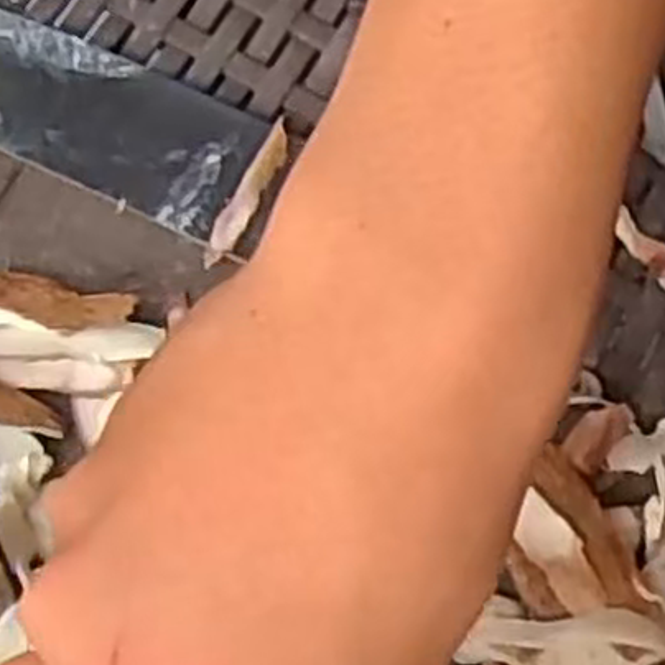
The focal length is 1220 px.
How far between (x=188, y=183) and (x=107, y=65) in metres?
0.040

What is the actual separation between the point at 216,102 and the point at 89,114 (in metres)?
0.034

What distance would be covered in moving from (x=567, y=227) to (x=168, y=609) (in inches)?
3.33

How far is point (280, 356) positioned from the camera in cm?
19.1

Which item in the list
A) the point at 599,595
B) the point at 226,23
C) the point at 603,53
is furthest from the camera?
the point at 226,23

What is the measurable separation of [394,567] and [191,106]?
16.4 cm

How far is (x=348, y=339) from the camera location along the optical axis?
18.6cm

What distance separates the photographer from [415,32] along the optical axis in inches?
7.54

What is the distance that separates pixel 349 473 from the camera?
18.5 centimetres

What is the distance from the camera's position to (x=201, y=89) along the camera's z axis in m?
0.322

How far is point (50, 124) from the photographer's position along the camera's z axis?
0.313 m

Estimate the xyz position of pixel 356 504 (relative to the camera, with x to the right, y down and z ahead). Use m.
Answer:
(0.003, 0.026, 0.186)

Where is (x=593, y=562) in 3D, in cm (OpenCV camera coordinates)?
(5.8, 5.2, 29.2)

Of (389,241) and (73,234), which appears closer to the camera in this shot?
(389,241)

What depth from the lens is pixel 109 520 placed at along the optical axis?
0.201 meters

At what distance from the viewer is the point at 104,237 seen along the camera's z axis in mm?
308

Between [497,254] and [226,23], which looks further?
[226,23]

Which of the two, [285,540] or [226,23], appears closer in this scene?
[285,540]

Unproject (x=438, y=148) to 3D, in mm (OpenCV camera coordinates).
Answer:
(16, -28, 186)

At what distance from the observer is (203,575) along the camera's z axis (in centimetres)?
19.1

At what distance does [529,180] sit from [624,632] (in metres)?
0.142

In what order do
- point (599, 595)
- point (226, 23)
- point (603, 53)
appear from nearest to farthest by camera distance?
point (603, 53)
point (599, 595)
point (226, 23)

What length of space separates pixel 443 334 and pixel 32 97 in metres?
0.173
